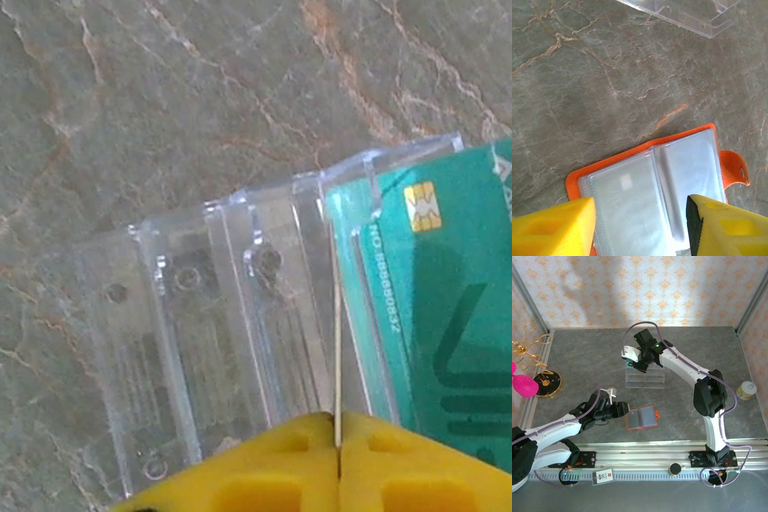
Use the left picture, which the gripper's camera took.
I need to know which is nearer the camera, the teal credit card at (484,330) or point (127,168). The teal credit card at (484,330)
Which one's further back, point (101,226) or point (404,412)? Point (101,226)
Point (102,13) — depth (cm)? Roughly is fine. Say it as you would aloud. Twenty-two centimetres
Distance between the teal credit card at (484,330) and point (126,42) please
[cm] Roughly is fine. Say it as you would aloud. Sixteen centimetres
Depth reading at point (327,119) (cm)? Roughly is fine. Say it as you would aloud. Twenty-three centimetres
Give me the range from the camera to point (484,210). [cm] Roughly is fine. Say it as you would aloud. Twelve centimetres
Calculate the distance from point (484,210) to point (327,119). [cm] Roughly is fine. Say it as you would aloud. Eleven centimetres
